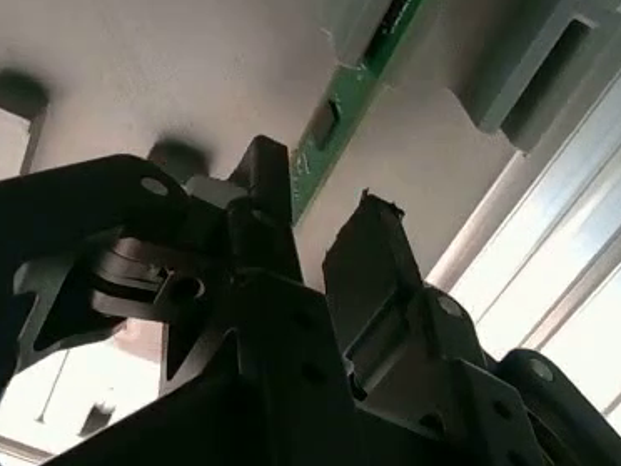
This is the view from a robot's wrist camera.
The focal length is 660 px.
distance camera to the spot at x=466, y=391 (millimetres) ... 96
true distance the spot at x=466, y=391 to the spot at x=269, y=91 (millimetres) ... 102
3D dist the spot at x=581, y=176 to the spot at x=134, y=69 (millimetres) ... 128
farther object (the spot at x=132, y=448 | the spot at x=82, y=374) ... spot at x=82, y=374
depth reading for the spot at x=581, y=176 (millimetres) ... 193
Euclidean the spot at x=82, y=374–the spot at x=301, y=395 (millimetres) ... 178
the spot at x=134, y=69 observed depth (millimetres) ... 169
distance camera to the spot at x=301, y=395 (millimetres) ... 79
